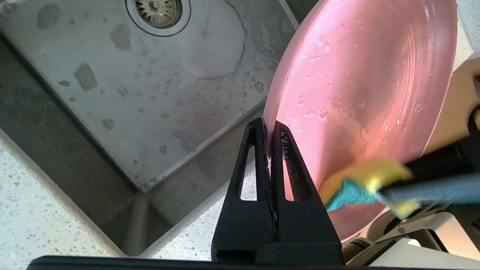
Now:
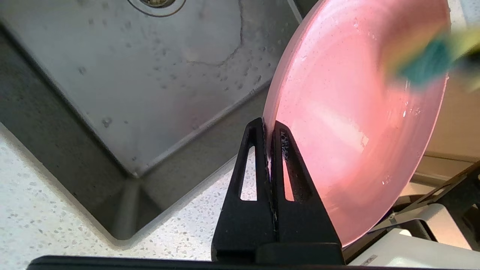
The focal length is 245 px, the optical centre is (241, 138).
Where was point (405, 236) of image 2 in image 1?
[414, 246]
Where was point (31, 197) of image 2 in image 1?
[48, 217]
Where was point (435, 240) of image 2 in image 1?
[445, 250]
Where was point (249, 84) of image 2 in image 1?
[253, 97]
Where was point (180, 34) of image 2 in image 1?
[185, 52]
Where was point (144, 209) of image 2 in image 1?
[154, 223]
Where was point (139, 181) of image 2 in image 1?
[148, 196]
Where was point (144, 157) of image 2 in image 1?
[152, 172]
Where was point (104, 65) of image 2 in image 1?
[112, 84]
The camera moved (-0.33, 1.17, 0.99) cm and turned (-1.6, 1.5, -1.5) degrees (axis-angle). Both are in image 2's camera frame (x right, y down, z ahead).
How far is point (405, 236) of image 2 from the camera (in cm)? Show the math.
In image 1: (414, 246)
Lens distortion: small
Without the rotation = (414, 246) rotated by (1.6, -1.5, 1.5) degrees = (400, 240)
Parallax in x = 400 − 405 = -5 px, too small to triangulate
Depth ≈ 38.8 cm
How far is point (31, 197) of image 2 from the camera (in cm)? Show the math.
In image 1: (48, 217)
Lens distortion: small
Without the rotation = (48, 217) rotated by (1.6, -1.5, 1.5) degrees = (37, 206)
Parallax in y = 206 − 197 = 9 px, too small to triangulate
Depth ≈ 22.2 cm
